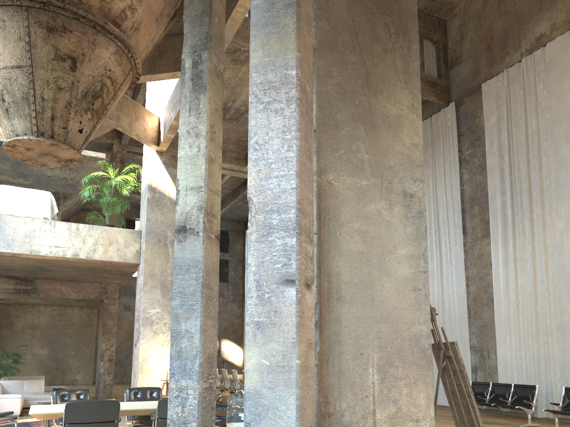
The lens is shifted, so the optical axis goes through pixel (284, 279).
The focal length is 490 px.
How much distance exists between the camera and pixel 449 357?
4.35m

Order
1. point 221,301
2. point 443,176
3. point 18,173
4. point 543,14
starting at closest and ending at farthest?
point 543,14 → point 18,173 → point 443,176 → point 221,301

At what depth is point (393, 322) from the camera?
3889 mm

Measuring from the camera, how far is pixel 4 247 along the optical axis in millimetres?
9184

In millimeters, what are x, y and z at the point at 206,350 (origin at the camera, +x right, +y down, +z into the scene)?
(-702, 633, 4360)

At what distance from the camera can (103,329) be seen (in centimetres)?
1621

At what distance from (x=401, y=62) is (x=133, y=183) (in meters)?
8.21

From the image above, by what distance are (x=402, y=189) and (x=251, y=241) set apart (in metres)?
1.84

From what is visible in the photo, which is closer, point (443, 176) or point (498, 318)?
point (498, 318)

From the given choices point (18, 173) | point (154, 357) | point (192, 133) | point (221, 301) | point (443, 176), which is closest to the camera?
point (192, 133)

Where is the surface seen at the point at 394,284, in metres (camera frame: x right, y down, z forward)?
(0.88, 0.04, 3.95)

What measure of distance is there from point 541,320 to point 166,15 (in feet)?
32.4

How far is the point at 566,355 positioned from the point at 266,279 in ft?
32.9

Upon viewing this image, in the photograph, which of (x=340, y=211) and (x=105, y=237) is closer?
(x=340, y=211)

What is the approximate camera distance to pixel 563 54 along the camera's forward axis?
1108cm

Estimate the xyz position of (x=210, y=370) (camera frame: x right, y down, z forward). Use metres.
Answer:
(-0.68, 0.82, 4.41)

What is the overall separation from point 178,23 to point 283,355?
6.53 metres

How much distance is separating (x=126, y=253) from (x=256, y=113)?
25.8 feet

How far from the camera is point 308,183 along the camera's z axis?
296cm

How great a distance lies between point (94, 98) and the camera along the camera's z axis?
5.46 metres

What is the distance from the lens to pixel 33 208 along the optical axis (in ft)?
33.0

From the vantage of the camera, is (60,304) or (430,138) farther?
(60,304)

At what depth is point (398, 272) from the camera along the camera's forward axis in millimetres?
3980
